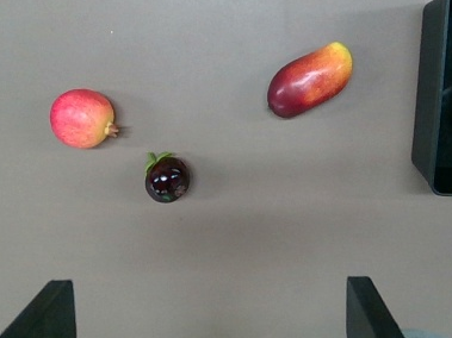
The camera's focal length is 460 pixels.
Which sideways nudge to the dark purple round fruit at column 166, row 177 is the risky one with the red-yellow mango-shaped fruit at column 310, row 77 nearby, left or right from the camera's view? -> right
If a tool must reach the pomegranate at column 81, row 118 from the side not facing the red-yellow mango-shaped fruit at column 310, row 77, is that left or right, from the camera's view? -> left
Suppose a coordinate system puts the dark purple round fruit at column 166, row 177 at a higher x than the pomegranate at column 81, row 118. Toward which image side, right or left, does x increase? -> right
